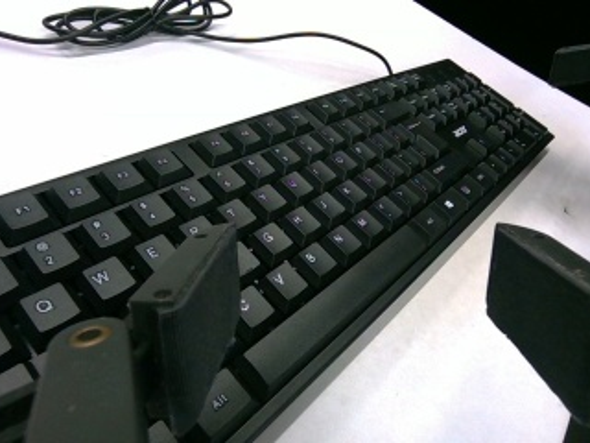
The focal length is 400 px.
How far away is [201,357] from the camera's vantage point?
0.255ft

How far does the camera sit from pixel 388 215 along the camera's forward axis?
206 millimetres

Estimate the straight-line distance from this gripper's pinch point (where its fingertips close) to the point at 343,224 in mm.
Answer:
86

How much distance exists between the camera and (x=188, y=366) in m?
0.07

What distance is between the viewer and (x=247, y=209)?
0.600 ft

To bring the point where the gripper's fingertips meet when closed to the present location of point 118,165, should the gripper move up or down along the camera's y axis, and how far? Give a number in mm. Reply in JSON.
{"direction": "up", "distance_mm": 32}

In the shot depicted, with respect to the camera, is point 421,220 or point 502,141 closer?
point 421,220

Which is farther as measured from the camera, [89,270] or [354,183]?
[354,183]

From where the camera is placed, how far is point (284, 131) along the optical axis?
22.7 centimetres

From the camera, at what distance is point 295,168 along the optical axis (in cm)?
21.5

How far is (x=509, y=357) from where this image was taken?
7.51 inches

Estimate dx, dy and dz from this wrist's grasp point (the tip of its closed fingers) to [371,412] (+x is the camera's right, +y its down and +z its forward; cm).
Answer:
(1.1, 6.9, 4.5)

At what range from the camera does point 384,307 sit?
17.6cm

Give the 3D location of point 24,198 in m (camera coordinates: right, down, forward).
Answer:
(-0.100, -0.009, 0.158)

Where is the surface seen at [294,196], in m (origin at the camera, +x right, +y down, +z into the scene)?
(0.000, -0.012, 0.197)

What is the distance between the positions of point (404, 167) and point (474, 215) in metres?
0.05

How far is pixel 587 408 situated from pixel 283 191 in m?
0.15

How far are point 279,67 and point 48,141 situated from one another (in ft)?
0.58

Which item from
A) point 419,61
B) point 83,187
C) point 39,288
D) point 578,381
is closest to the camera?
point 578,381

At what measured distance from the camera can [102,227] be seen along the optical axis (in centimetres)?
15.8

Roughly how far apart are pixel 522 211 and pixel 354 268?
172mm

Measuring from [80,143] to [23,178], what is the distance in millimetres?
33

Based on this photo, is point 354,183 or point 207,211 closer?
point 207,211

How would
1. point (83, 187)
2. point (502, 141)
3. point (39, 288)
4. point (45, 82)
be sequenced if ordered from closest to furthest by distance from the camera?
1. point (39, 288)
2. point (83, 187)
3. point (45, 82)
4. point (502, 141)

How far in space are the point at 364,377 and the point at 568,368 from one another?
0.11 metres

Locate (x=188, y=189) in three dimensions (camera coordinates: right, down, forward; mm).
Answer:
(-46, -14, 182)

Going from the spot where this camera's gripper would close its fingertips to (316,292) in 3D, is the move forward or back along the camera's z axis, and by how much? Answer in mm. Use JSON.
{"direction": "forward", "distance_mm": 60}
